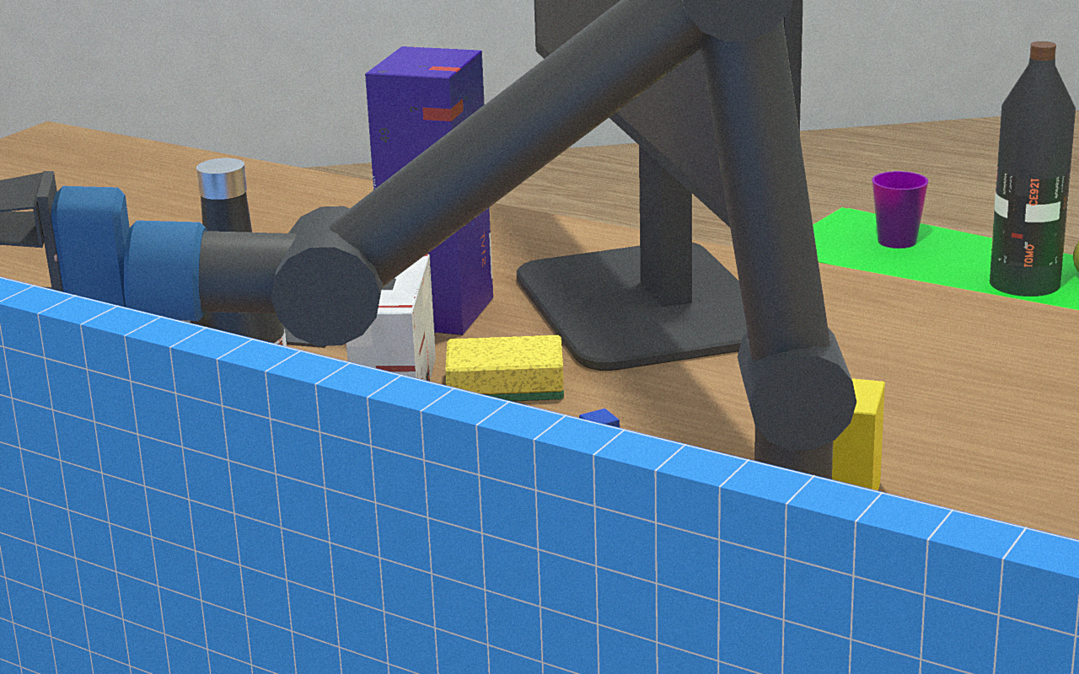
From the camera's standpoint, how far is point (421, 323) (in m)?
1.378

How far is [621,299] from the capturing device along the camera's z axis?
153.1cm

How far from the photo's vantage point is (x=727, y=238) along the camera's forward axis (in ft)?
12.394

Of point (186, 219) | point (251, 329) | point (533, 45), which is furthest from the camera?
point (533, 45)

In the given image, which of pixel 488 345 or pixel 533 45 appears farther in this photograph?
pixel 533 45

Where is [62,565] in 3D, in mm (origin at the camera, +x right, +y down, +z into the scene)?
(-191, 92, 756)

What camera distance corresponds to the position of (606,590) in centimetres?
60.5

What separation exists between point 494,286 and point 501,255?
0.228 feet

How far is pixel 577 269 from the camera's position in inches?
62.77

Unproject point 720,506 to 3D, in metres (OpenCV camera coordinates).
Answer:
(0.055, 0.051, 0.569)

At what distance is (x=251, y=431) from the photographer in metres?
0.667

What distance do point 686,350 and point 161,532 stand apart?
2.532ft

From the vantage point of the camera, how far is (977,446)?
130.0 cm

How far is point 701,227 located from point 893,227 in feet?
4.432

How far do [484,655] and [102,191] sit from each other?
0.464m

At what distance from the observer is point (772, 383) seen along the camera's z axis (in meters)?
1.040

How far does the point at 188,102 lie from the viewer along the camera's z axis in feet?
13.701

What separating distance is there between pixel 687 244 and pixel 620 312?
0.249ft

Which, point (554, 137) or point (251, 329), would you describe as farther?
point (251, 329)

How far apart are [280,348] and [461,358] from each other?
28.46 inches

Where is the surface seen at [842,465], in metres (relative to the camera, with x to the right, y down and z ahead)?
(0.194, 0.082, 1.204)

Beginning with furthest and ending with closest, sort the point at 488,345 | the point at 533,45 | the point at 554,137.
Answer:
1. the point at 533,45
2. the point at 488,345
3. the point at 554,137

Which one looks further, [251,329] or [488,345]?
[488,345]
